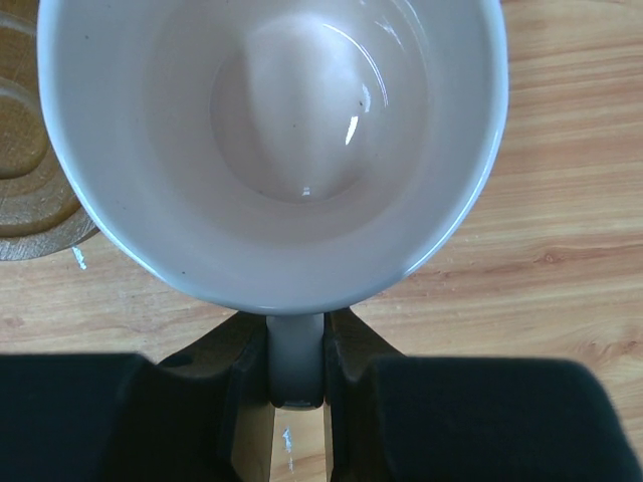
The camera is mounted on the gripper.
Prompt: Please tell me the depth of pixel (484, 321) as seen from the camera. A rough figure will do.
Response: 20 cm

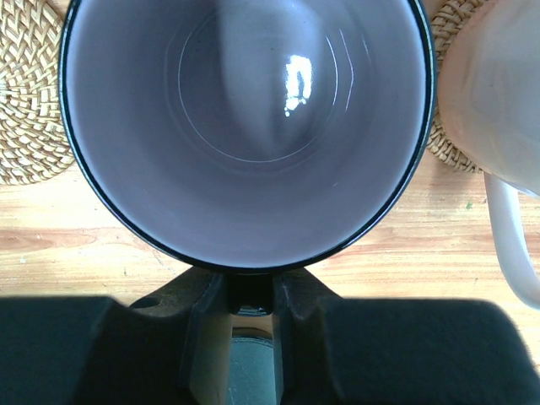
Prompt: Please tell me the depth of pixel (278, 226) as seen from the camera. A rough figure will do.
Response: 10 cm

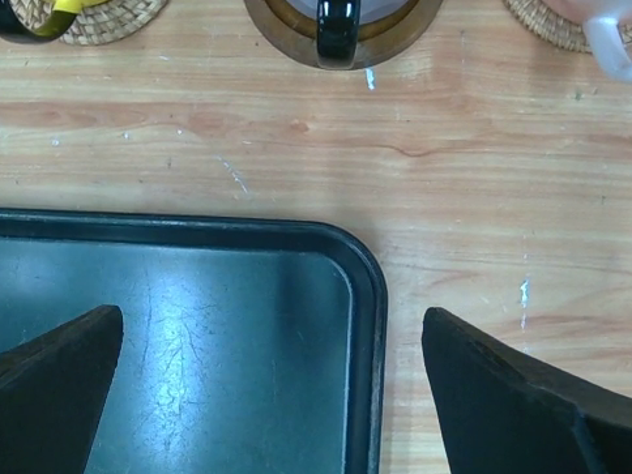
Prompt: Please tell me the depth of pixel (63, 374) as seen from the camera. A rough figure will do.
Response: 11 cm

